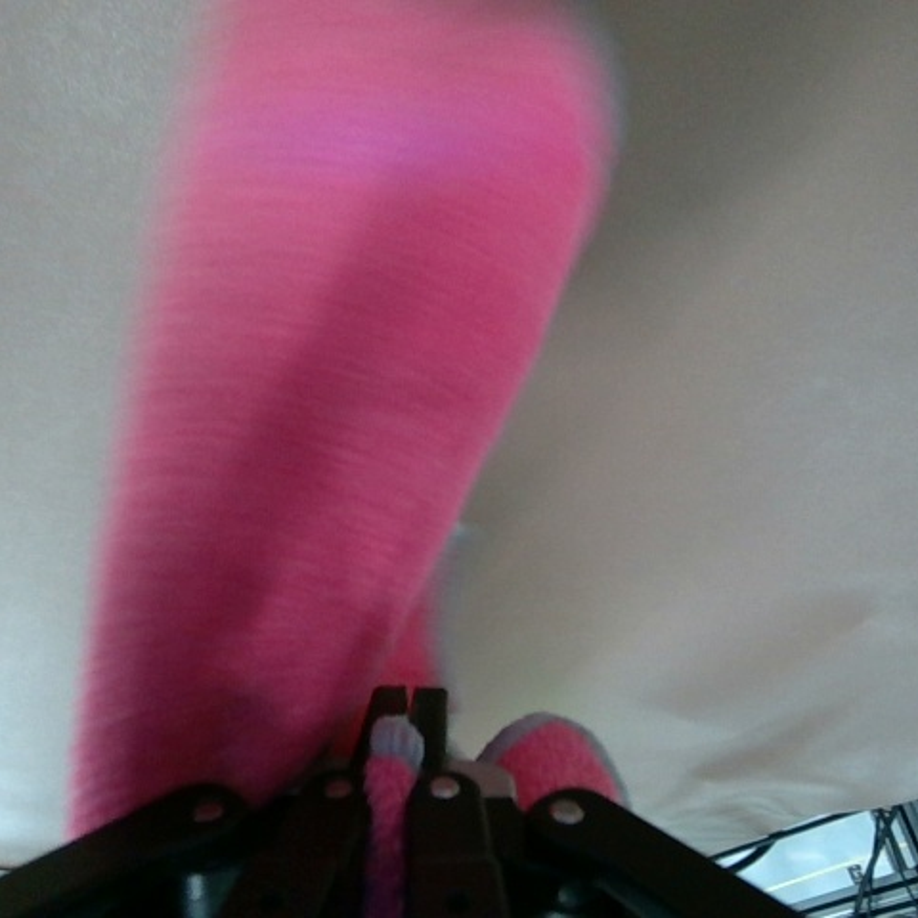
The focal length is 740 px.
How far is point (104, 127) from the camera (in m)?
0.231
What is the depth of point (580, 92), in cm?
23.5
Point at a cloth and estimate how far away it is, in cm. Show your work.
Pixel: (341, 385)
Endpoints: (135, 387), (483, 459)
Span in the image = sqrt((483 - 135)^2 + (459 - 387)^2) = 355 px
True span: about 9.1 cm
Depth = focal length * true span / span in the image = 740 * 9.1 / 355 = 19.0 cm
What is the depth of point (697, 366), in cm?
31.3
